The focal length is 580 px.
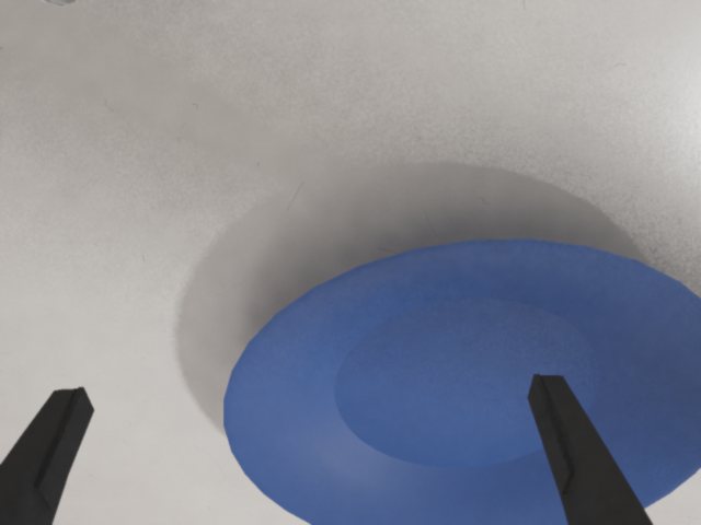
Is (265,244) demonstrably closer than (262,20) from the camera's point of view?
No

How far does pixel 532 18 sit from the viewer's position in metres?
0.133

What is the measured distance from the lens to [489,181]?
0.161 meters

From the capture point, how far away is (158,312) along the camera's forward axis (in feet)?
0.641

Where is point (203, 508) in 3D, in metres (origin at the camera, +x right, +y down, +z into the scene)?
(-0.071, 0.118, 0.276)

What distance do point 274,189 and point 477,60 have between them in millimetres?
64

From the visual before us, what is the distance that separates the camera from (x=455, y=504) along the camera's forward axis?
24.6cm

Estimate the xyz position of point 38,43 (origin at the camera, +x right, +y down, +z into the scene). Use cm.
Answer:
(-7.6, -5.3, 14.0)

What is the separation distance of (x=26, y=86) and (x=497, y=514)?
0.759 ft

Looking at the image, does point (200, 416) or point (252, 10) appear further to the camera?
point (200, 416)

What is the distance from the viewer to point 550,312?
0.608 feet

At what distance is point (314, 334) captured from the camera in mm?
181

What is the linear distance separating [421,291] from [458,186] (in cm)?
3.4

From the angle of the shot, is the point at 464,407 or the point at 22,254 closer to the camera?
the point at 22,254

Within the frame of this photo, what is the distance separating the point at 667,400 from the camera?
196 millimetres

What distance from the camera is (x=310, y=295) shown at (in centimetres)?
15.9

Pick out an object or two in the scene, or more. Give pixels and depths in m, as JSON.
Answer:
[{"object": "plate", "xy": [450, 378], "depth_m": 0.207}]

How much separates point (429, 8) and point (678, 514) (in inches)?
10.25
